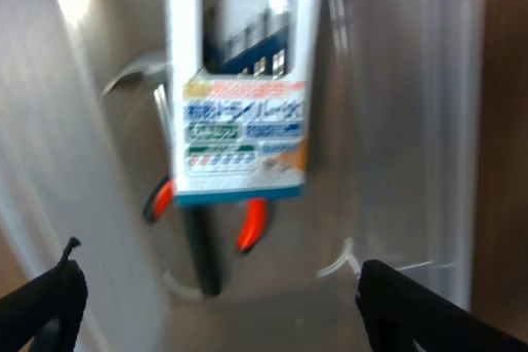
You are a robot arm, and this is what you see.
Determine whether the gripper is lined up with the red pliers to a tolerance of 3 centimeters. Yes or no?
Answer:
No.
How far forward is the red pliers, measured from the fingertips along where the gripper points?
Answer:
12.6 centimeters.
